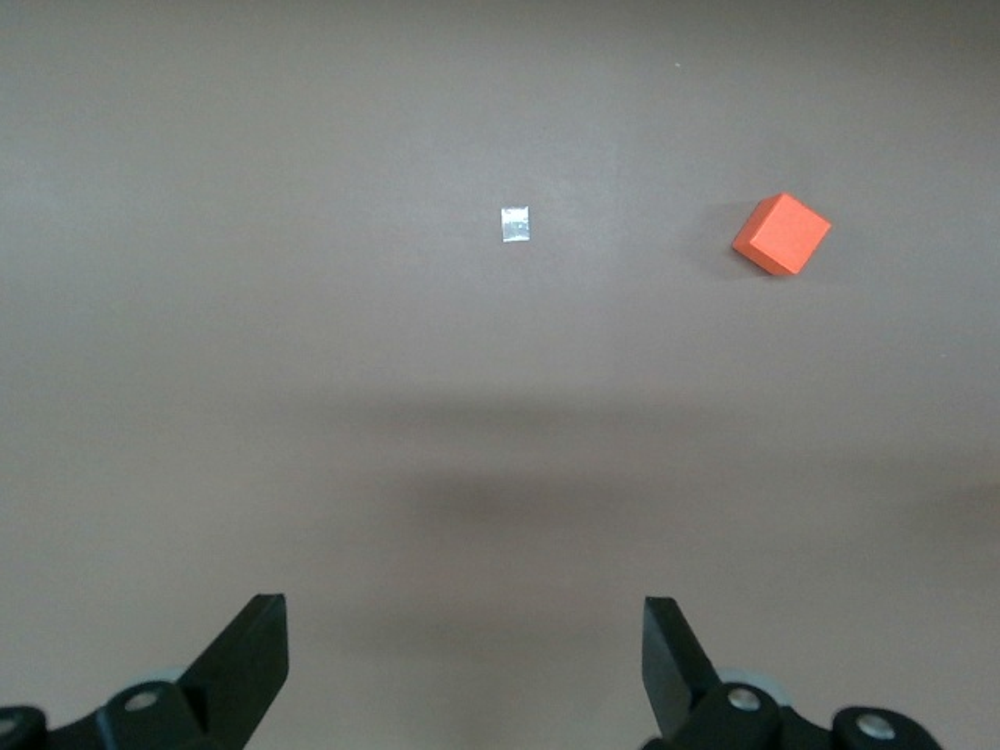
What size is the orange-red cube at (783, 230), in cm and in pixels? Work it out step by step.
Real size ≈ 5.9 cm
Edge pixels: (760, 266), (802, 204)
Size in pixels = √((802 − 760)² + (266 − 204)²) = 75 px
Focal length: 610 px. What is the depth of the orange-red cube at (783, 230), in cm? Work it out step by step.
Depth = focal length × real size ÷ size in pixels = 610 × 5.9 ÷ 75 = 48.0 cm
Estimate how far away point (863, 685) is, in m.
0.610
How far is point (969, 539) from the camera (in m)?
0.581
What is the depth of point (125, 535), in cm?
61.4
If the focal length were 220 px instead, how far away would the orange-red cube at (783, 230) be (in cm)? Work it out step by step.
Depth = focal length × real size ÷ size in pixels = 220 × 5.9 ÷ 75 = 17.3 cm
